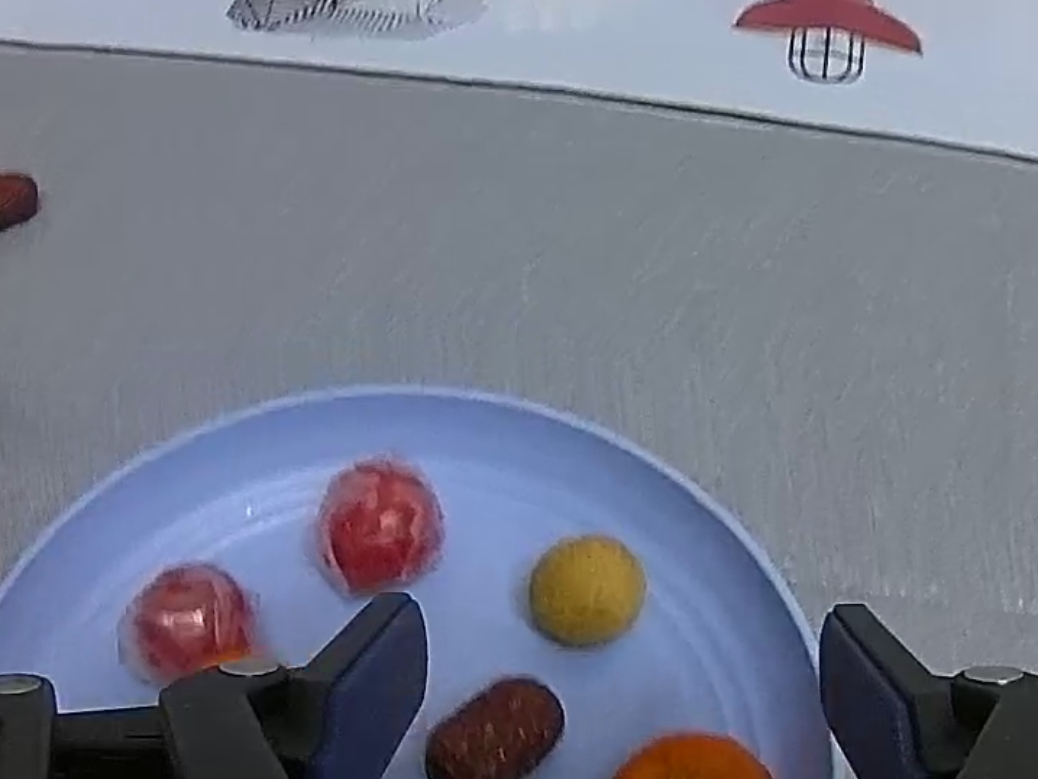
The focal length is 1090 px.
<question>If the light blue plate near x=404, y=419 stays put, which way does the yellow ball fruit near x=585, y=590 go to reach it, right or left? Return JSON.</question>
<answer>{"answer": "left"}</answer>
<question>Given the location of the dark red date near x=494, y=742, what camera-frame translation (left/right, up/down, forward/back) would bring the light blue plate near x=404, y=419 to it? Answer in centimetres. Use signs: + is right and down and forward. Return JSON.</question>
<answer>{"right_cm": 2.9, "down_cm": 6.6, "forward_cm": -5.8}</answer>
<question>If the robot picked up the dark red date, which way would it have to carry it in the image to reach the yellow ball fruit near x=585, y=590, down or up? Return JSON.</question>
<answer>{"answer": "up"}</answer>
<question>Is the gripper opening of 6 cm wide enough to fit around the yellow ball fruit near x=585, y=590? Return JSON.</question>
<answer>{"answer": true}</answer>
